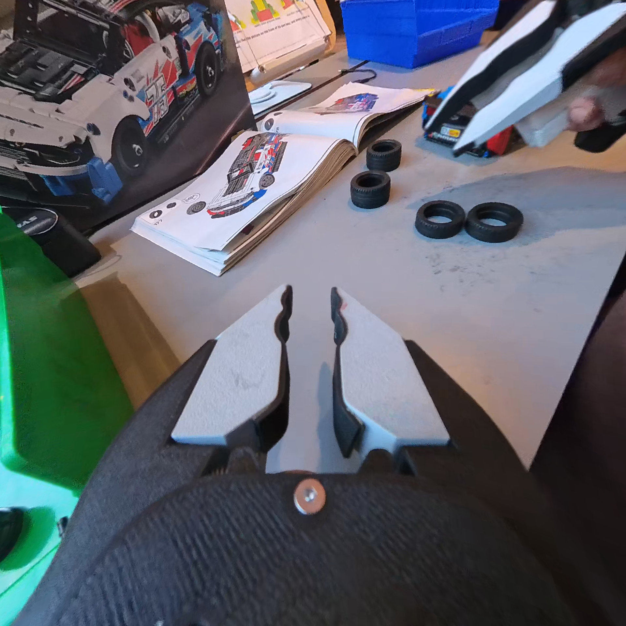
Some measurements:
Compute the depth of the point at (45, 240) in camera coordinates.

The point at (45, 240) appears at a camera distance of 27.0 centimeters.

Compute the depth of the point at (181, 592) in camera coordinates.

The point at (181, 592) appears at a camera distance of 3.9 centimeters.

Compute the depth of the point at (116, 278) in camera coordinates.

The point at (116, 278) appears at a camera distance of 29.2 centimeters.

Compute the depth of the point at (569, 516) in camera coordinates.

The point at (569, 516) appears at a camera distance of 12.6 centimeters.

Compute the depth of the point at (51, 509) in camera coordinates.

The point at (51, 509) appears at a camera distance of 16.1 centimeters.

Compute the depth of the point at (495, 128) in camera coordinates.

The point at (495, 128) appears at a camera distance of 19.1 centimeters.

